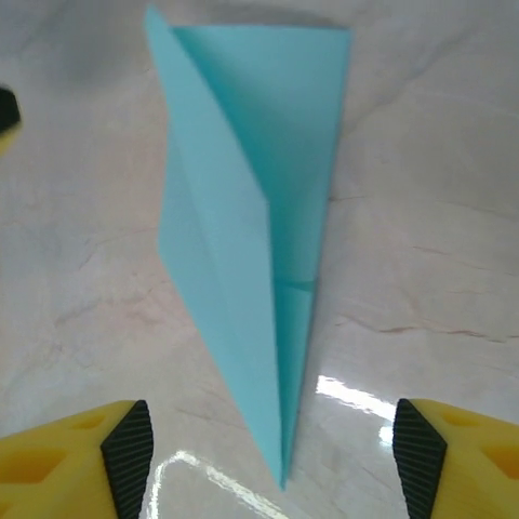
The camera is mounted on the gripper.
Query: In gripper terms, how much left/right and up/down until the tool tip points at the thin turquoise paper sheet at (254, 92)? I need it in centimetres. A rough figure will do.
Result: left by 1, then up by 6
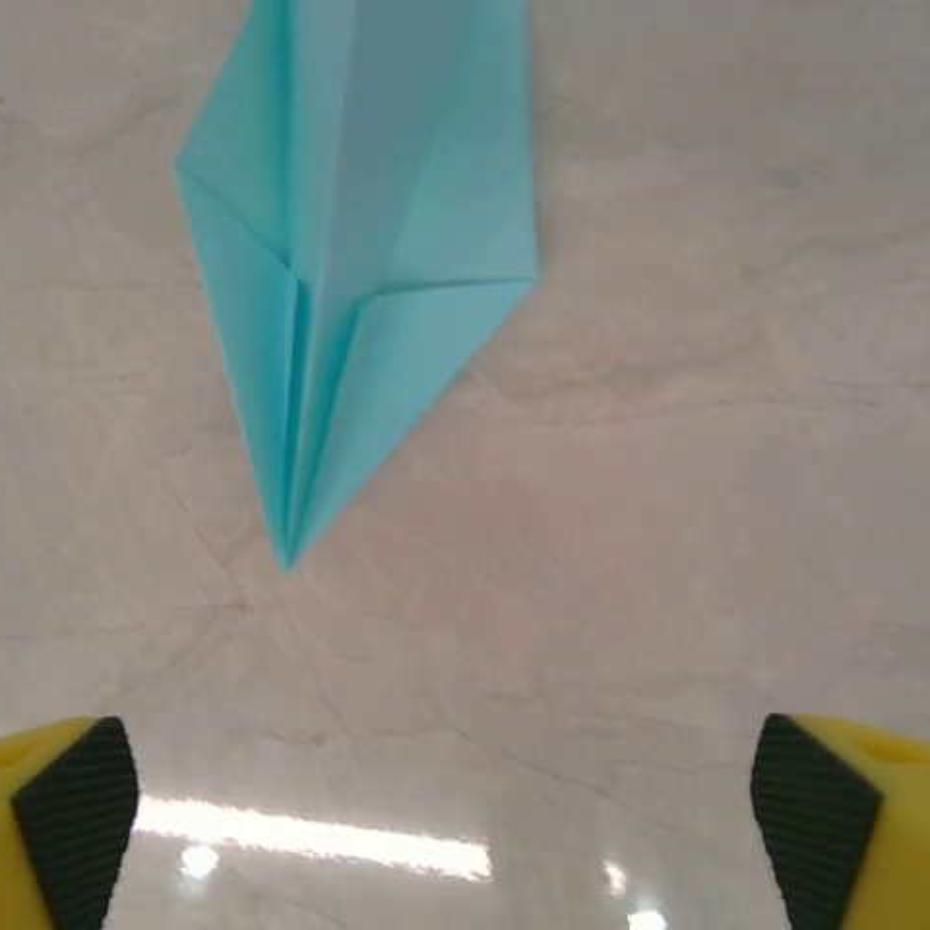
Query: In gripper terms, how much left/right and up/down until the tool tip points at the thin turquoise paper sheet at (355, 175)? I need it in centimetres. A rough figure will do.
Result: left by 3, then up by 5
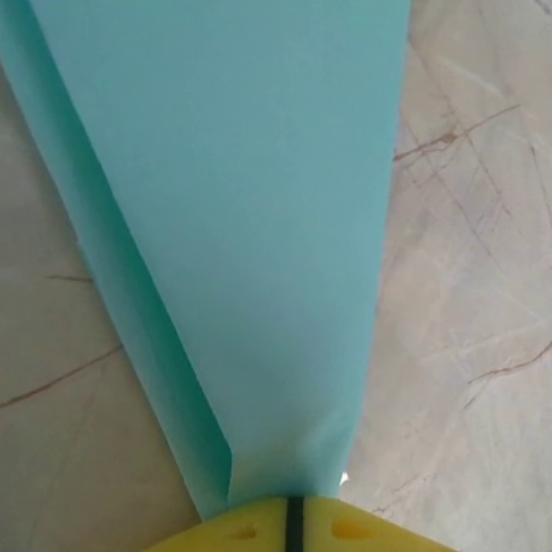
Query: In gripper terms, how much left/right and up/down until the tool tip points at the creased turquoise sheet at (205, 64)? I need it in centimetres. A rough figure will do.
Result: left by 1, then up by 7
